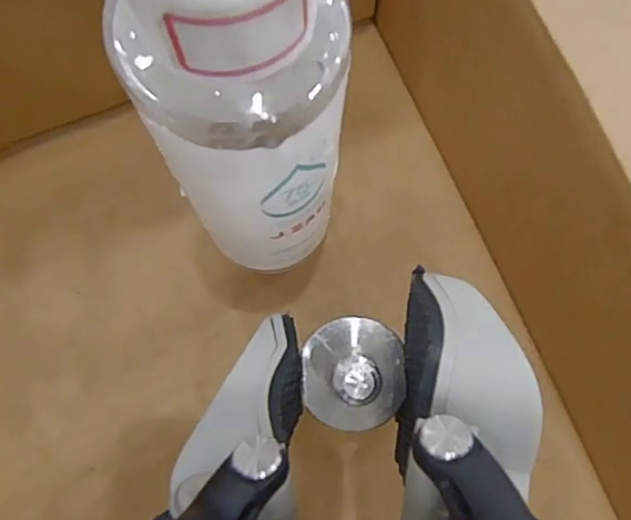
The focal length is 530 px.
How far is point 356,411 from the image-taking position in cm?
11.8

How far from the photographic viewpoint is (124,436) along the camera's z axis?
16.6cm

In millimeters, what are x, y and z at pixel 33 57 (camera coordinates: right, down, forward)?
(-79, -57, 161)

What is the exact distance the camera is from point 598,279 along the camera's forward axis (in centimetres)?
13.4

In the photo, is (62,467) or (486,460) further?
(62,467)

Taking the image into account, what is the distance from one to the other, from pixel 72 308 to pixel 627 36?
0.181m

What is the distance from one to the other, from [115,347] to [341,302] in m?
0.073

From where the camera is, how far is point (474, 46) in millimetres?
151

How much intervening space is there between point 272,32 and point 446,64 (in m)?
0.107

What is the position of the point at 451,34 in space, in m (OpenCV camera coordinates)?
(0.040, -0.067, 0.159)

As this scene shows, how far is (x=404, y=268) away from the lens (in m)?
0.179

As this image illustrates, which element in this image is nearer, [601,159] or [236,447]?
[236,447]

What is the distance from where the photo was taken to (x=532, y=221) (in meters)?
0.152

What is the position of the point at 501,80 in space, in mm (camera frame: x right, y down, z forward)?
(50, -49, 145)

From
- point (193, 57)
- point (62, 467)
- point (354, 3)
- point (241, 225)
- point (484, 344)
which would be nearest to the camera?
point (193, 57)

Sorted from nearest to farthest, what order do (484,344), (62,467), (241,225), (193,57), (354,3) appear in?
(193,57), (484,344), (241,225), (62,467), (354,3)

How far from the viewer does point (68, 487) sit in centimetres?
16.1

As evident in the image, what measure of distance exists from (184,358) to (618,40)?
154 millimetres

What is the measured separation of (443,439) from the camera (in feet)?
0.276

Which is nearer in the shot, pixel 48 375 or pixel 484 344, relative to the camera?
pixel 484 344

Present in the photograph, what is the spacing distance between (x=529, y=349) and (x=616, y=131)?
8.1cm

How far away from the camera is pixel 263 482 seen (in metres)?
0.083
